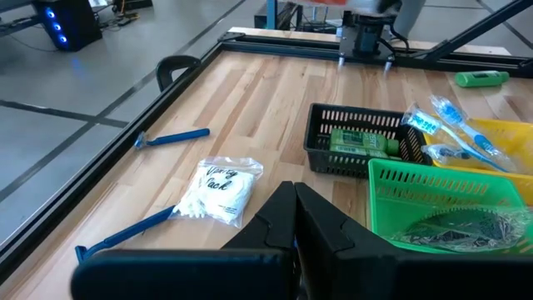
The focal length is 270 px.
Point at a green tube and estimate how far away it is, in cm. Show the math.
Location: (345, 137)
Opposite edges: (330, 135), (398, 146)
Apparent span = sqrt((398 - 330)^2 + (146 - 135)^2) = 69 px
Real span ≈ 9.9 cm
Depth = focal length * real span / apparent span = 270 * 9.9 / 69 = 38.7 cm
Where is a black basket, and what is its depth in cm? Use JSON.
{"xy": [330, 117], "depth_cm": 42.5}
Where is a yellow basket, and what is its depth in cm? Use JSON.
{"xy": [510, 134], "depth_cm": 37.9}
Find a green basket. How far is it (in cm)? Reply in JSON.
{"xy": [415, 190], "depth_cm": 33.0}
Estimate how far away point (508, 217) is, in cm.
26.8
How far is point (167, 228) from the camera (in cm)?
32.0
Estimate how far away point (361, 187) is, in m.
0.365
